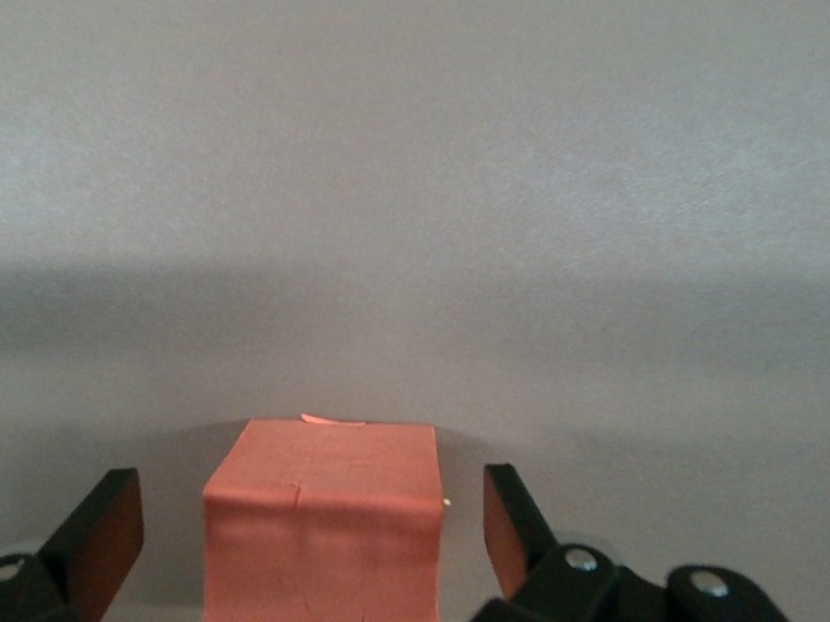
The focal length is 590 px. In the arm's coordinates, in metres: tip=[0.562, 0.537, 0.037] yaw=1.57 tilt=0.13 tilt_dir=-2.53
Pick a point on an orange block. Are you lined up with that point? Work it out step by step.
Orange block: pixel (321, 517)
Spot straight below the gripper: (313, 475)
Offset right in the picture ≈ 0.004 m
Offset up in the picture ≈ -0.004 m
Picture right, in the arm's axes = (cos(yaw), sin(yaw)) = (cos(1.57), sin(1.57)) = (0.001, 1.000)
Picture up, in the arm's axes = (-sin(yaw), cos(yaw)) = (-1.000, 0.001)
Move = offset right × picture right + offset up × picture up = 0.004 × (0.001, 1.000) + (-0.004) × (-1.000, 0.001) = (0.004, 0.004) m
Target = tip + move = (0.562, 0.537) + (0.004, 0.004) = (0.566, 0.541) m
Length of the move = √(0.004² + 0.004²) = 0.006 m
Lined up (within 0.02 m)? 0.006 < 0.02, so yes
